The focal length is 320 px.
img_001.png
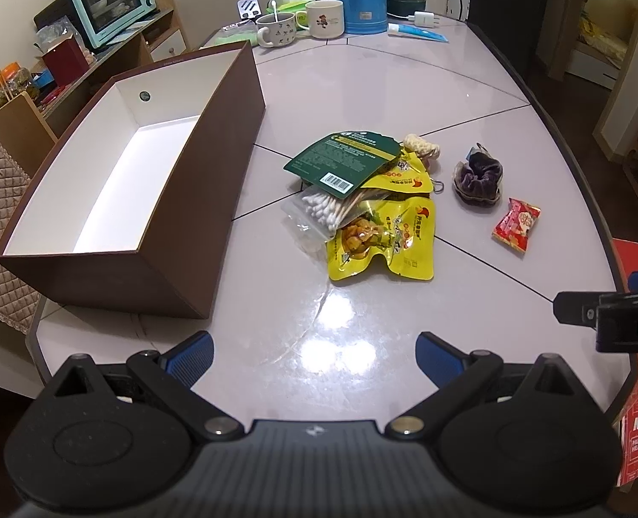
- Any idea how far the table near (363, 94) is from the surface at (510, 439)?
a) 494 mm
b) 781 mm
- a
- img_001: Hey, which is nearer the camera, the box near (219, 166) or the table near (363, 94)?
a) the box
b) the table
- a
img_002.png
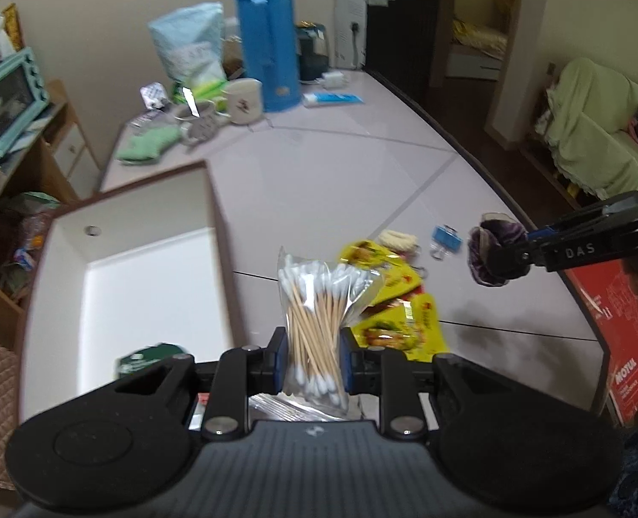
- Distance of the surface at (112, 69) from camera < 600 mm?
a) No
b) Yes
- a
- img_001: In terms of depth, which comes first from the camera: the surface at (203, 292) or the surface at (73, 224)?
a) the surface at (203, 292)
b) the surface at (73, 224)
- a
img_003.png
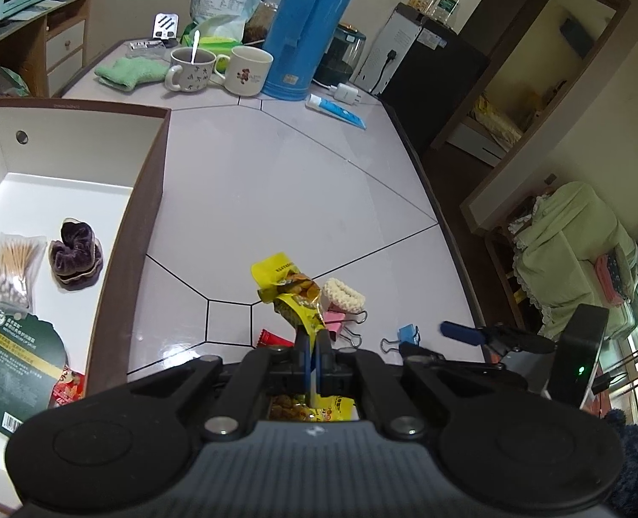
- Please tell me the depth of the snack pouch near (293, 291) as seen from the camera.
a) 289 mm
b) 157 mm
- b
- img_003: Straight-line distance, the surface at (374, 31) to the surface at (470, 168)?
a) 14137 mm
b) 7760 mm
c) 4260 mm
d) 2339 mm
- d
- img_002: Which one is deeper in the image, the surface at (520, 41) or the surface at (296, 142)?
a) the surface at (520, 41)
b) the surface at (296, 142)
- a
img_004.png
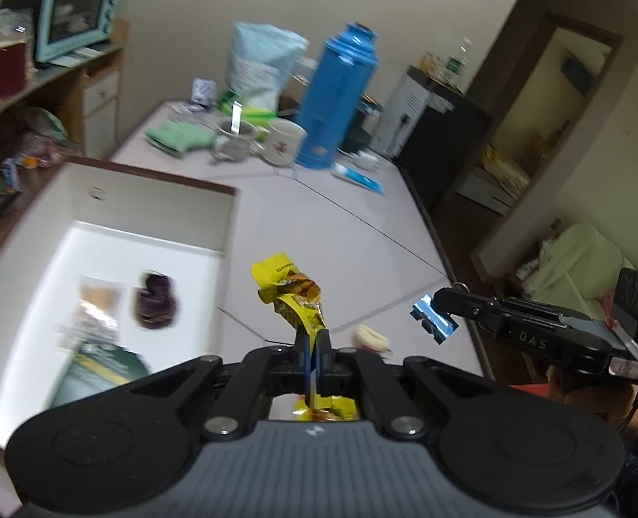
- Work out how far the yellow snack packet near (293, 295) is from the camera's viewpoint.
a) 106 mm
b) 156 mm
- b
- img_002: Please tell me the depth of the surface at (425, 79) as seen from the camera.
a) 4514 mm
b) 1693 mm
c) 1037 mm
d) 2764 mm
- c
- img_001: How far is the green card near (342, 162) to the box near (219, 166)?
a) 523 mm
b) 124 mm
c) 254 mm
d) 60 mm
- b
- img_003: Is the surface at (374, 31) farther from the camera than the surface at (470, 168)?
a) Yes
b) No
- b
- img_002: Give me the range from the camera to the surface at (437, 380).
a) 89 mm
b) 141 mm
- a
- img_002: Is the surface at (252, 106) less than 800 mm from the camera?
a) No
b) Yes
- b
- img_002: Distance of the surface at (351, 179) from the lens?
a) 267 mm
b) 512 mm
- b
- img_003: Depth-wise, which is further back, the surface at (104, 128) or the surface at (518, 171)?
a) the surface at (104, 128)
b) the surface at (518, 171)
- b
